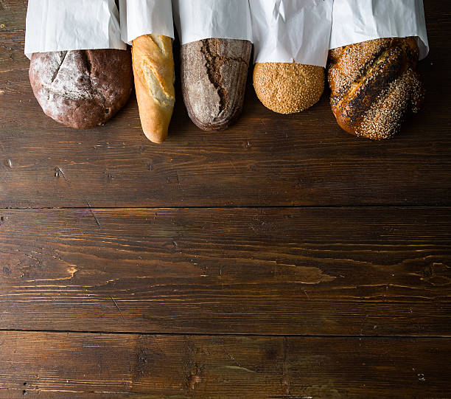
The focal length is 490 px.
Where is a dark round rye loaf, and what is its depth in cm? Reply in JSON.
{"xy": [82, 85], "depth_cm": 76.7}
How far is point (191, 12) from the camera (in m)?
0.74
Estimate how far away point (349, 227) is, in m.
0.81
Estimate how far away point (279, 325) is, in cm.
81.4
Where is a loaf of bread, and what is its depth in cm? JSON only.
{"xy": [154, 83], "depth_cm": 75.6}
